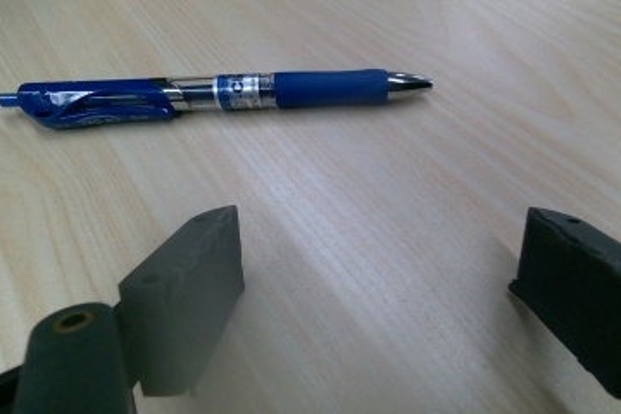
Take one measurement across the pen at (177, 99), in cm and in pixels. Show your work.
Actual span ≈ 13.8 cm
Opposite edges: (21, 106), (430, 89)
Span in pixels = sqrt((430 - 21)^2 + (106 - 89)^2) = 409 px
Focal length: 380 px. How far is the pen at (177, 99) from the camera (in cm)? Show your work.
Depth = focal length * actual span / span in pixels = 380 * 13.8 / 409 = 12.8 cm
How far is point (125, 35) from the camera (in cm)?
15.5
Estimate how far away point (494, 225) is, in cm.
11.1
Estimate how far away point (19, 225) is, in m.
0.11
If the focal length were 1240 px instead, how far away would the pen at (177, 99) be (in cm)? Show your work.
Depth = focal length * actual span / span in pixels = 1240 * 13.8 / 409 = 41.8 cm
